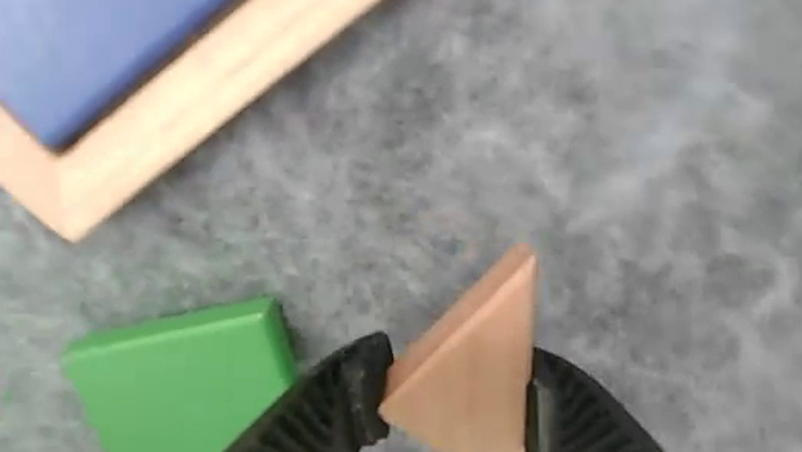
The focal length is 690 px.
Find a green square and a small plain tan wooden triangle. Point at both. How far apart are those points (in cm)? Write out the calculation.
Green square: at (180, 386), depth ≈ 12.4 cm
Small plain tan wooden triangle: at (477, 375), depth ≈ 11.8 cm
Difference across the image ≈ 5.3 cm
Depth difference = 12.4 - 11.8 = 0.6 cm
Distance = √(difference across the image² + depth difference²) = √(5.3² + 0.6²) = 5.3 cm
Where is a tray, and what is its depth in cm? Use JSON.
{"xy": [265, 33], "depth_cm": 10.5}
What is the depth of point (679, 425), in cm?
15.1
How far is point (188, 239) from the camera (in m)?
0.122
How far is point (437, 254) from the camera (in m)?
0.128
